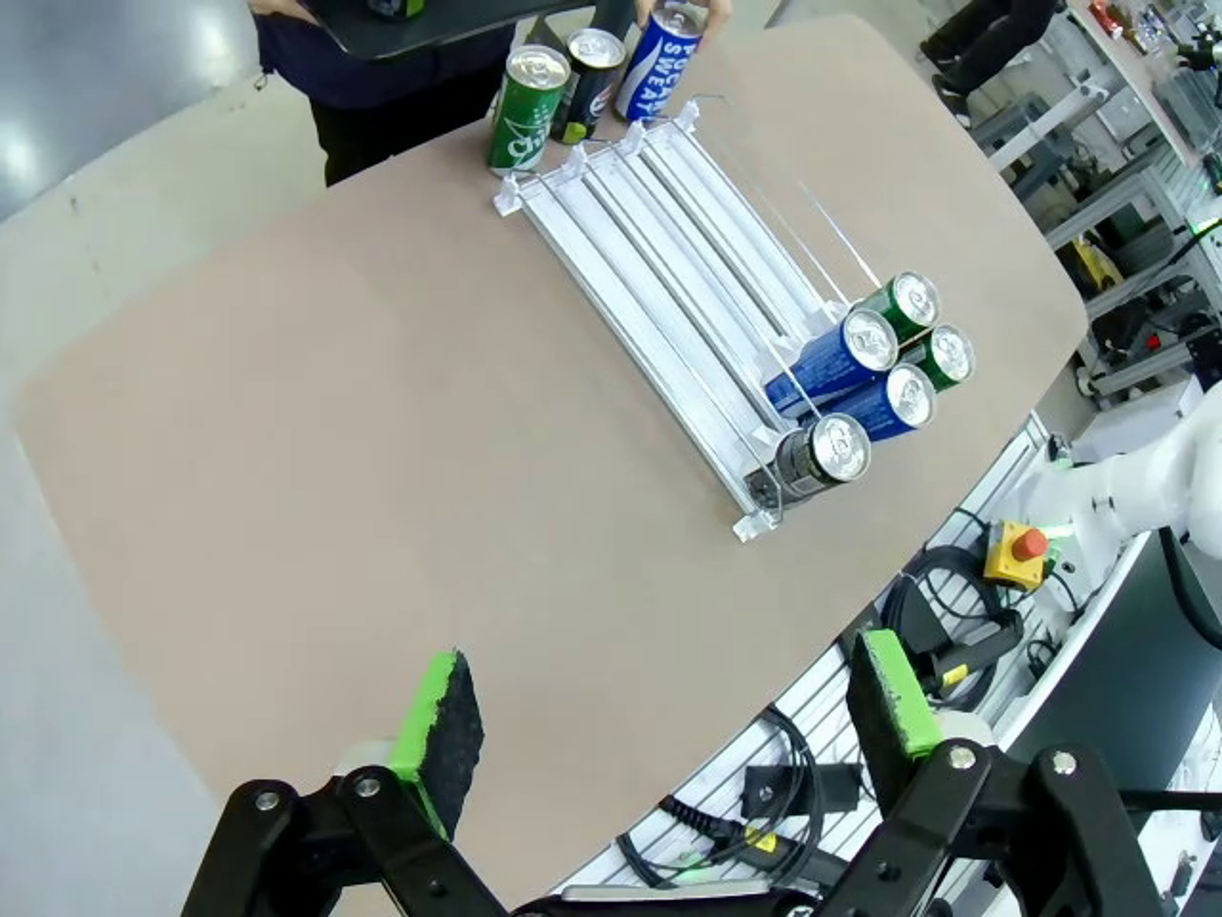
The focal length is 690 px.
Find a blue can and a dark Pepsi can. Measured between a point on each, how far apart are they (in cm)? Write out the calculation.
Blue can: at (860, 348), depth ≈ 50.3 cm
Dark Pepsi can: at (892, 405), depth ≈ 50.0 cm
Difference across the image ≈ 5.1 cm
Depth difference = 50.3 - 50.0 = 0.3 cm
Distance = √(difference across the image² + depth difference²) = √(5.1² + 0.3²) = 5.1 cm
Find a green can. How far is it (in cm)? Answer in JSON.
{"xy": [537, 71], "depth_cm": 48.3}
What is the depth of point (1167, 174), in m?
1.493
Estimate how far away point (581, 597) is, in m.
0.549
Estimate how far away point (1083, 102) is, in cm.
143.7
